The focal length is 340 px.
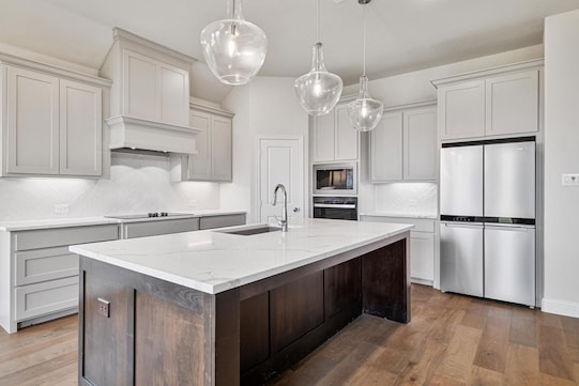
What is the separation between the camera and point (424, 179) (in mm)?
4364

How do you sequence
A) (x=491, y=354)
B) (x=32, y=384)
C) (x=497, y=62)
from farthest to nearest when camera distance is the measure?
(x=497, y=62), (x=491, y=354), (x=32, y=384)

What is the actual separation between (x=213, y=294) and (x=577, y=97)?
3816 millimetres

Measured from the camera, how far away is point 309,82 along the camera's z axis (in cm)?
257

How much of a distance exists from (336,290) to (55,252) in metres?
2.55

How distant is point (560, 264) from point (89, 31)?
207 inches

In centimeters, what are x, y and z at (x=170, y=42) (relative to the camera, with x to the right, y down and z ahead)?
(-137, -174, 381)

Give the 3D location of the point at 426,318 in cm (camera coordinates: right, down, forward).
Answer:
(127, 117, 318)

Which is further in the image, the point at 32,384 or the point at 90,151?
the point at 90,151

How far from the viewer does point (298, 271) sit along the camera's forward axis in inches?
63.8

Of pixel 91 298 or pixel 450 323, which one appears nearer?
pixel 91 298

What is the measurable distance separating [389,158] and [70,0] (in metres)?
3.94

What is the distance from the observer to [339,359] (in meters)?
2.39

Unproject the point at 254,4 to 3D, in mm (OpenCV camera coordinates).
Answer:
(-327, -1731, 3050)

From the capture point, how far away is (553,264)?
3.33 m

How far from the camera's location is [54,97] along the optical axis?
322cm

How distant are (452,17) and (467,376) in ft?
10.3

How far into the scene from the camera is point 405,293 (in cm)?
304

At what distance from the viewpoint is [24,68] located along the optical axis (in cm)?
303

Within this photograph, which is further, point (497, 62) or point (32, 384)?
point (497, 62)

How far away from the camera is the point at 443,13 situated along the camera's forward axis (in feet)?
10.6

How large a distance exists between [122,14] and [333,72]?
277 cm

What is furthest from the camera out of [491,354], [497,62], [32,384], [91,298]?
[497,62]
